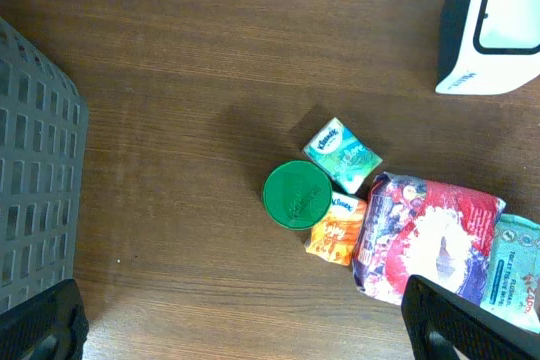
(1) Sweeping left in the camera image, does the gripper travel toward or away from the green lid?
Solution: away from
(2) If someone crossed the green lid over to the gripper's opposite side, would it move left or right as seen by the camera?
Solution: left
